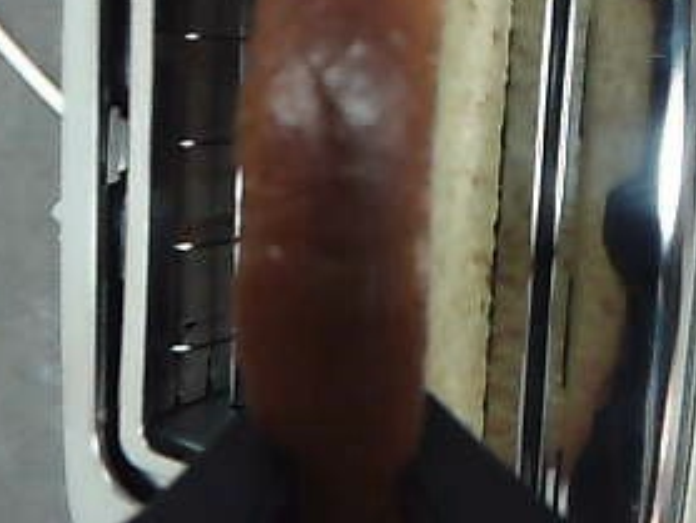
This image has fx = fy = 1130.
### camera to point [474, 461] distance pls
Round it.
10 centimeters

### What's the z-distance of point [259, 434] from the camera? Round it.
11 centimeters

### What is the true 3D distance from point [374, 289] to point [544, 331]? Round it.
11 centimeters

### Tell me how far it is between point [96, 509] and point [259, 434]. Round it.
19 centimeters

